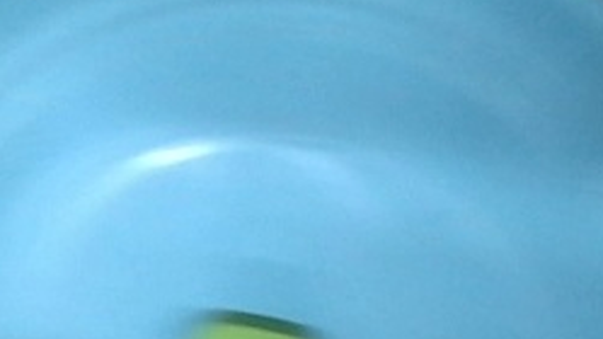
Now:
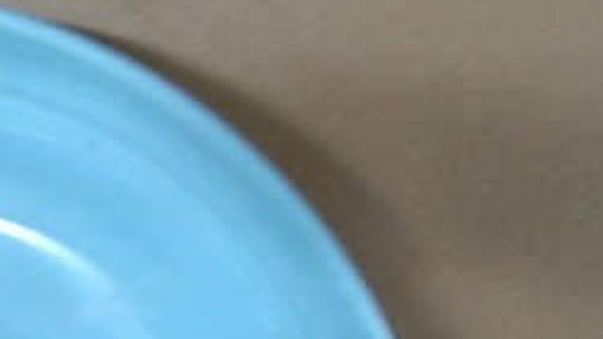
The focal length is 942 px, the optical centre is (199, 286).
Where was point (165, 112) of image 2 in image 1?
[575, 2]
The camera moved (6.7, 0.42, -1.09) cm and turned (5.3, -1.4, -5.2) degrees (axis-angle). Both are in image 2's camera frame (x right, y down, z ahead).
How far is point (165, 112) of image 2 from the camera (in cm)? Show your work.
In image 1: (575, 2)
Lens distortion: small
With the camera's turn undone = (575, 2) rotated by (-5.3, 1.4, 5.2) degrees = (614, 128)
Disparity in x = 614 - 165 = 449 px
Pixels from centre = 614 - 199 = 415 px
Depth = (focal length · move right - pixels from centre · move ahead) / disparity = (942 · 6.7 - 415 · (-1.09)) / 449 = (6311.4 - (-452.35)) / 449 = 6763.75 / 449 = 15.1 cm
